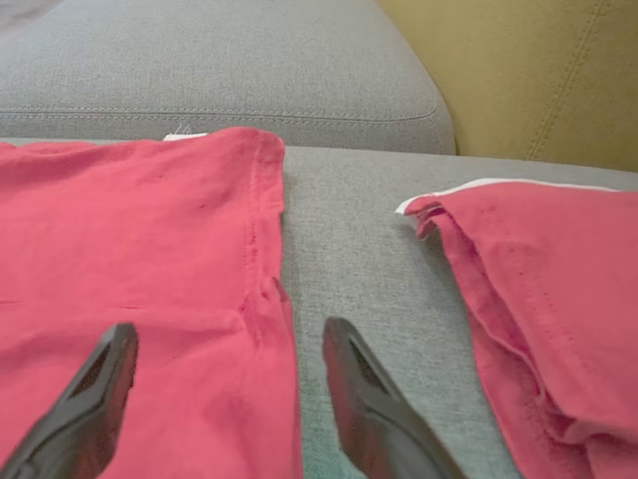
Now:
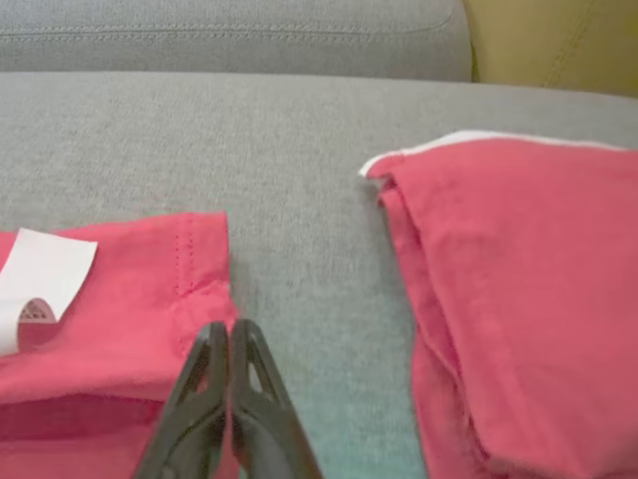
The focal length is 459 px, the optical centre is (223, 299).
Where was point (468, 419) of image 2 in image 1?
[544, 395]
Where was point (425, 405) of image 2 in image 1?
[495, 395]
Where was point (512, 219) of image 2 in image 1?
[549, 234]
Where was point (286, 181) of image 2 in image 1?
[330, 220]
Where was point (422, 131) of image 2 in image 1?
[438, 186]
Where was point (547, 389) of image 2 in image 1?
[609, 364]
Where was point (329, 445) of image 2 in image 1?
hidden
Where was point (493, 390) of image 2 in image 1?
[562, 368]
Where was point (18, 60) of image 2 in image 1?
[51, 134]
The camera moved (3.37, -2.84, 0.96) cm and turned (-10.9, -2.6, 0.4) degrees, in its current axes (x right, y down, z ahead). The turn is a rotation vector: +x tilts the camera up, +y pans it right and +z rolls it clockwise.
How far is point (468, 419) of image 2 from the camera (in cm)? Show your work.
Match in image 1: (544, 395)
Lens distortion: small
With the camera's turn undone = (544, 395) rotated by (10.9, 2.6, -0.4) degrees = (569, 306)
Parallax in y = 306 - 419 = -113 px
Pixels from centre = 306 - 299 = 7 px
Depth = (focal length × move down - pixels from centre × move ahead) / parallax = (459 × (-2.84) - 7 × 0.96) / (-113) = (-1303.56 - 6.72) / (-113) = -1310.28 / (-113) = 11.6 cm
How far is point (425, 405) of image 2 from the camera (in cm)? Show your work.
Match in image 1: (495, 395)
Lens distortion: small
With the camera's turn undone = (495, 395) rotated by (10.9, 2.6, -0.4) degrees = (518, 306)
Parallax in y = 306 - 405 = -99 px
Pixels from centre = 306 - 299 = 7 px
Depth = (focal length × move down - pixels from centre × move ahead) / parallax = (459 × (-2.84) - 7 × 0.96) / (-99) = (-1303.56 - 6.72) / (-99) = -1310.28 / (-99) = 13.2 cm
